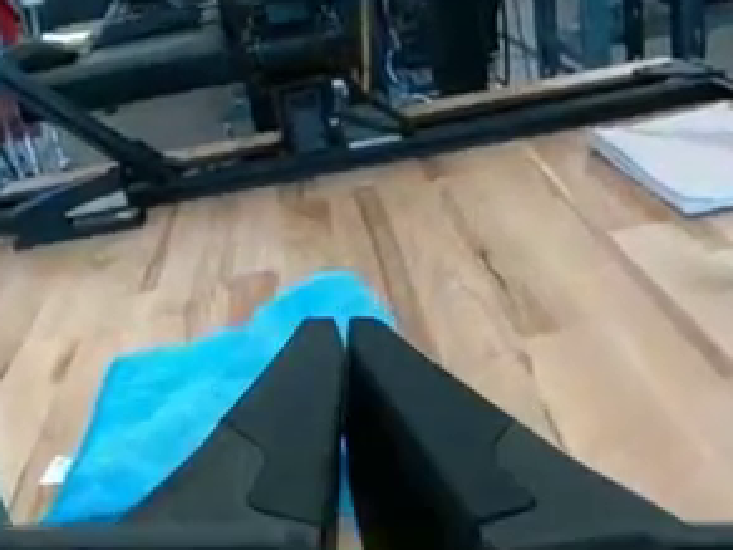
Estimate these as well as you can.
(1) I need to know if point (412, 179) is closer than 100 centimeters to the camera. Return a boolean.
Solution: true
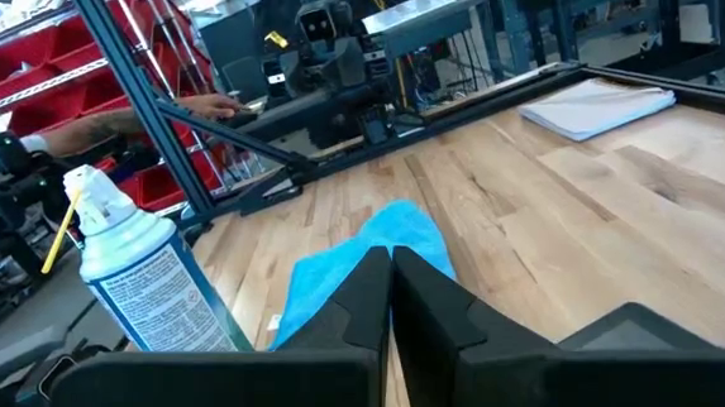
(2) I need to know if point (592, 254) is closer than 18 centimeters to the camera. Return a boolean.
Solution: false
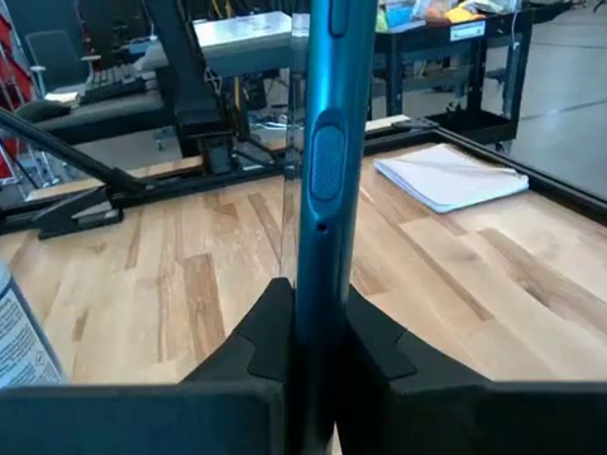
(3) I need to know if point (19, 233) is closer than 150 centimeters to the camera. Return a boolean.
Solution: true
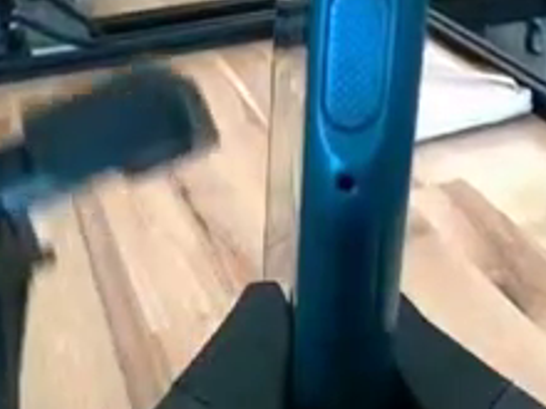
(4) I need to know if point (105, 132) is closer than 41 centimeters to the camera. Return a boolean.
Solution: true
